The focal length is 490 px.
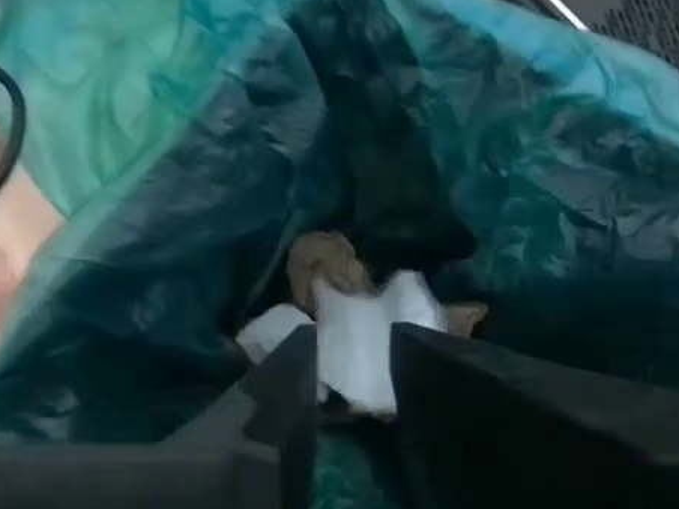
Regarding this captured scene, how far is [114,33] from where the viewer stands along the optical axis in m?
0.403

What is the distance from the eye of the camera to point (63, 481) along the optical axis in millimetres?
33

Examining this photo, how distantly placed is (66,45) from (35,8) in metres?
0.037

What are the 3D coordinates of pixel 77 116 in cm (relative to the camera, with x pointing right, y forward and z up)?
(-22.1, 39.3, 11.6)

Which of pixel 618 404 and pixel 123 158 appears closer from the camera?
pixel 618 404

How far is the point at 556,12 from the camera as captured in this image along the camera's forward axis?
0.409 metres

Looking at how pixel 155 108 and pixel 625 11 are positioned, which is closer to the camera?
pixel 155 108

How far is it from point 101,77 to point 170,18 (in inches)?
3.05

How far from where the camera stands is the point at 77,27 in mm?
392

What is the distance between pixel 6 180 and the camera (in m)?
0.388

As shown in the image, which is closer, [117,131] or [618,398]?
[618,398]

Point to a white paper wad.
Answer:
(359, 353)

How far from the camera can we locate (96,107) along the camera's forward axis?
0.394 metres

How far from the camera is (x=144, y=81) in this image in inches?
15.68

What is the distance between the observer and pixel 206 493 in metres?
0.035

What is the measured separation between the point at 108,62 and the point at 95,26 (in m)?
0.031

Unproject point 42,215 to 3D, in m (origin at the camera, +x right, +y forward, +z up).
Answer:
(-0.245, 0.382, 0.032)

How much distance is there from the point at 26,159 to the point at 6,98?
0.178 ft
